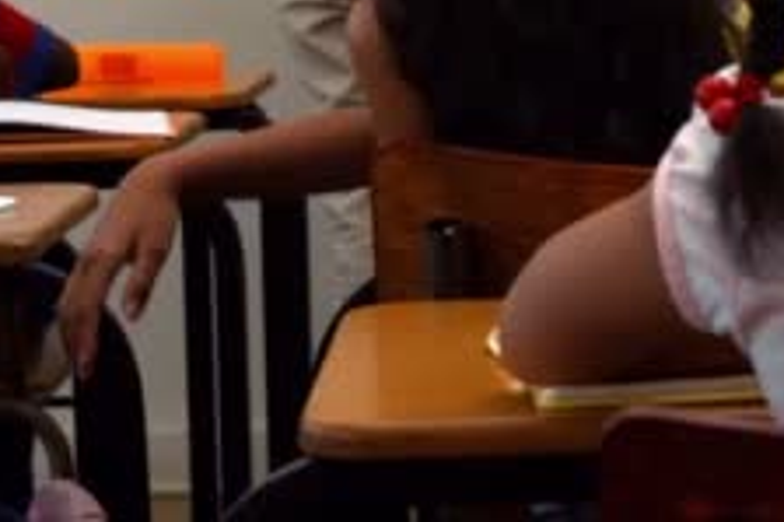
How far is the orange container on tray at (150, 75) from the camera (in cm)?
361.3
